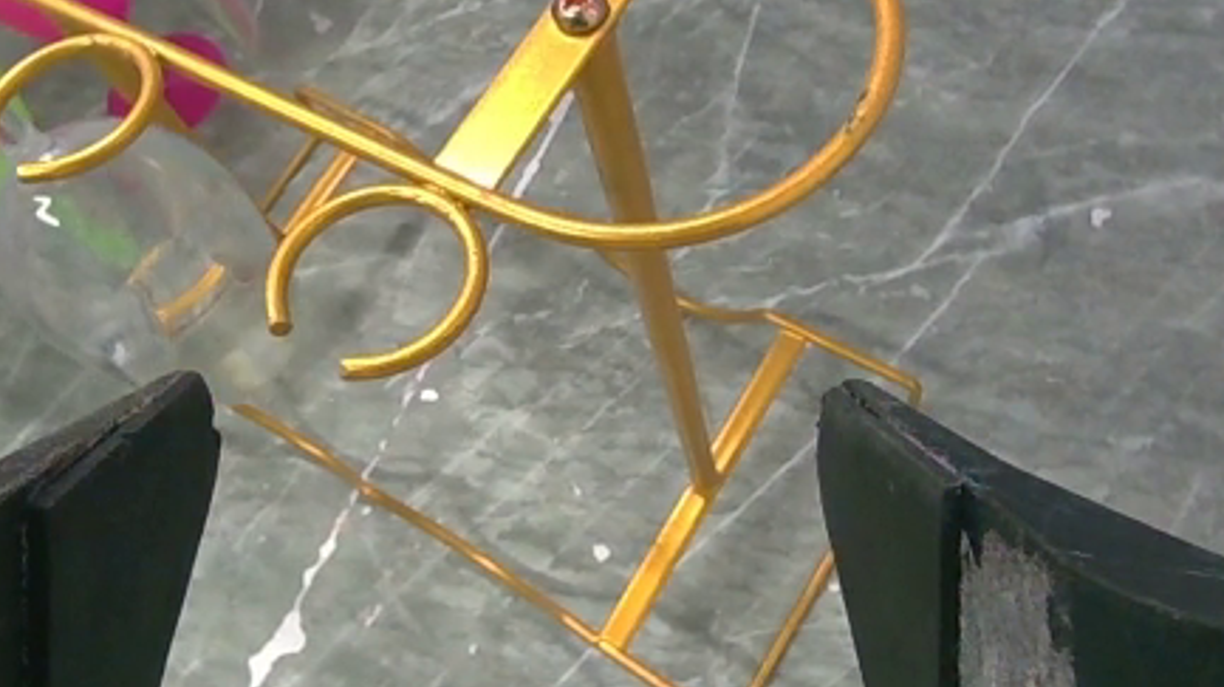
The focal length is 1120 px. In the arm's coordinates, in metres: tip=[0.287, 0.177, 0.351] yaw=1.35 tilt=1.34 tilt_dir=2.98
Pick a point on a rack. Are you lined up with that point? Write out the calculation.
Rack: at (566, 57)
Spot straight below the gripper: (745, 663)
Error right in the image ≈ 0.001 m
Error up in the image ≈ 0.062 m
Image right, in the arm's axes = (cos(yaw), sin(yaw)) = (cos(1.35), sin(1.35)) = (0.219, 0.976)
Image up, in the arm's axes = (-sin(yaw), cos(yaw)) = (-0.976, 0.219)
Move = error right × image right + error up × image up = 0.001 × (0.219, 0.976) + 0.062 × (-0.976, 0.219) = (-0.060, 0.015) m
New position = tip + move = (0.287, 0.177) + (-0.060, 0.015) = (0.227, 0.192) m
Distance to move = √((-0.060)² + 0.015²) = 0.062 m
Lined up (within 0.02 m)? 0.062 ≥ 0.02, so no
